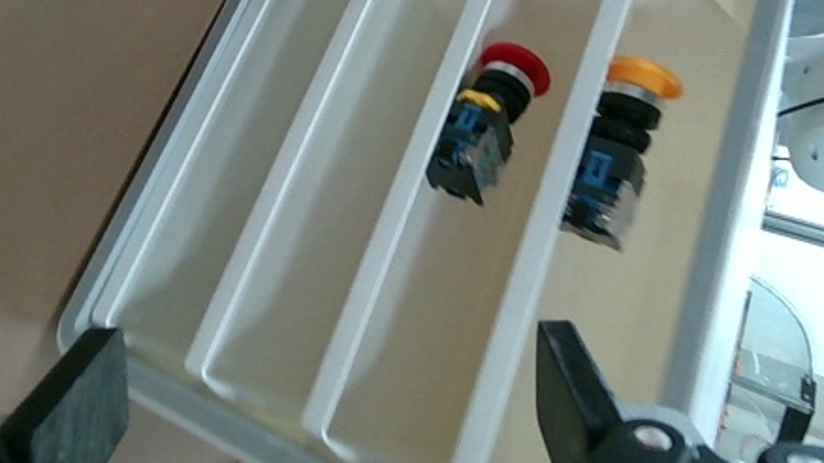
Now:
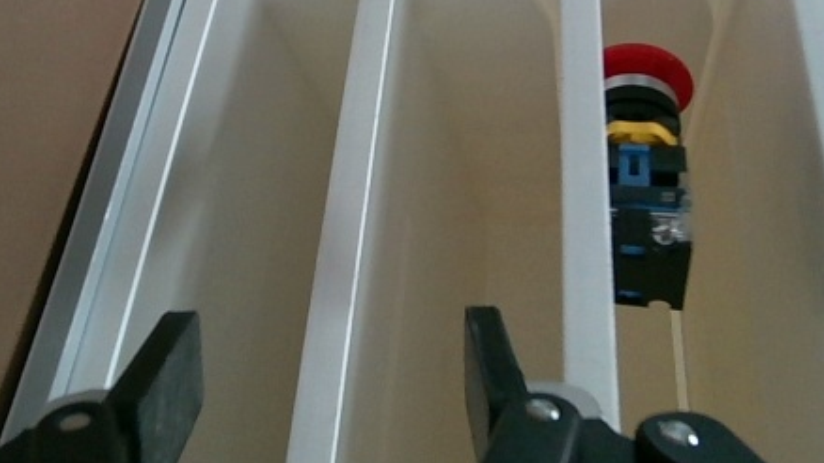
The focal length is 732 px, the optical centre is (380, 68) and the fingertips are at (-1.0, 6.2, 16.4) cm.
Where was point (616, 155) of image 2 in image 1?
[460, 109]
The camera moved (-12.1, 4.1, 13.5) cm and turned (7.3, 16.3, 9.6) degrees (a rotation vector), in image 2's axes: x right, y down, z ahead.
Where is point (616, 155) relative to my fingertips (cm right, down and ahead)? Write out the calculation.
In image 1: (460, 109)
Lens distortion: small
Corrected for the turn = (460, 109) rotated by (-7.3, -16.3, -9.6) degrees = (264, 208)
Parallax in x = 264 - 616 = -352 px
Pixels from centre = 264 - 380 = -116 px
Depth = (focal length · move right - pixels from centre · move ahead) / parallax = (732 · (-12.1) - (-116) · 13.5) / (-352) = (-8857.2 - (-1566)) / (-352) = -7291.2 / (-352) = 20.7 cm
Right of the camera = (x - centre x) · depth / focal length = (616 - 380) · 20.7 / 732 = 6.7 cm
Down from the camera = (y - centre y) · depth / focal length = (155 - 68) · 20.7 / 732 = 2.5 cm
Offset = (right, down, depth) - fingertips = (6.7, 2.5, 20.7) - (-1.0, 6.2, 16.4) = (7.7, -3.7, 4.3) cm
Would closing now pinch that exact spot? no
